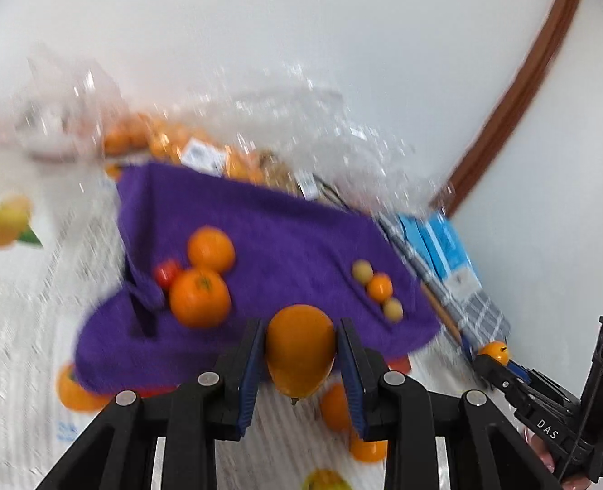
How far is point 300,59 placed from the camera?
38.1cm

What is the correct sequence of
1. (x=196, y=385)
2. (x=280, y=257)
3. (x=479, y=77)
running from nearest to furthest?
(x=196, y=385), (x=280, y=257), (x=479, y=77)

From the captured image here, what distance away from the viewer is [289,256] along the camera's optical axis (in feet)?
1.009

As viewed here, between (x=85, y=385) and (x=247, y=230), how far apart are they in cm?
22.7

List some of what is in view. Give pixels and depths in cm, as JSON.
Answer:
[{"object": "purple towel", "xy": [268, 230], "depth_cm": 32.5}]

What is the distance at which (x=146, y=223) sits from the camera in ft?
0.699

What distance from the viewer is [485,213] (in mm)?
639

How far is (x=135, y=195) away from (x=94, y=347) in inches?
5.51

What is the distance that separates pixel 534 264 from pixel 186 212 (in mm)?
742

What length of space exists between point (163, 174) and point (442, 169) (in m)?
0.686

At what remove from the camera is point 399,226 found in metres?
0.428

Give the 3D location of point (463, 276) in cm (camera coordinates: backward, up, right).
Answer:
(-40.9, -5.0, 27.1)

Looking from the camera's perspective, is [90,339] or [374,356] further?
[90,339]

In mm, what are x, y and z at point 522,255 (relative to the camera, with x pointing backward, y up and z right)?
(-541, -20, 559)

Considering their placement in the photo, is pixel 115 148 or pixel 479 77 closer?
pixel 115 148

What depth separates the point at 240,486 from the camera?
11.8 cm

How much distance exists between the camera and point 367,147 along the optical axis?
491 millimetres

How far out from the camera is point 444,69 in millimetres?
458
